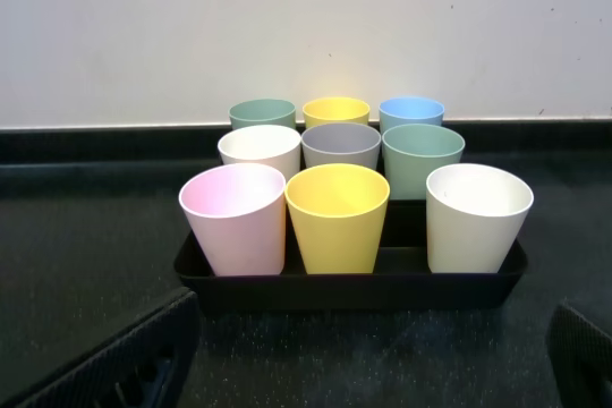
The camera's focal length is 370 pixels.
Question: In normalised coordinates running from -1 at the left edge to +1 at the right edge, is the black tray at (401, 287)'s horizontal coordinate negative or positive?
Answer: Positive.

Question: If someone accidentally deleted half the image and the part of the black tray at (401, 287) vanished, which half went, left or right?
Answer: Right.

